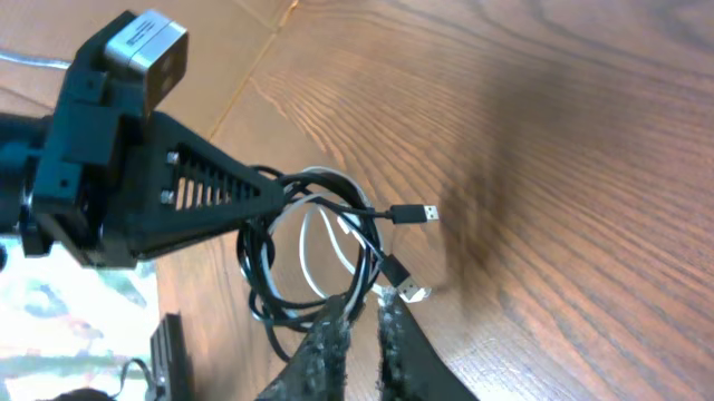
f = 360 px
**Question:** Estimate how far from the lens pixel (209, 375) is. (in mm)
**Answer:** 493

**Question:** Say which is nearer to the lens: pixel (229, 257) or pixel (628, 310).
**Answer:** pixel (628, 310)

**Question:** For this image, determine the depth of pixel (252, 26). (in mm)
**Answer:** 790

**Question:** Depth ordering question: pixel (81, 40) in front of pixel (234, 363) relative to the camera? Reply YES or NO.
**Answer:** NO

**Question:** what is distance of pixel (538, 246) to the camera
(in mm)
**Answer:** 261

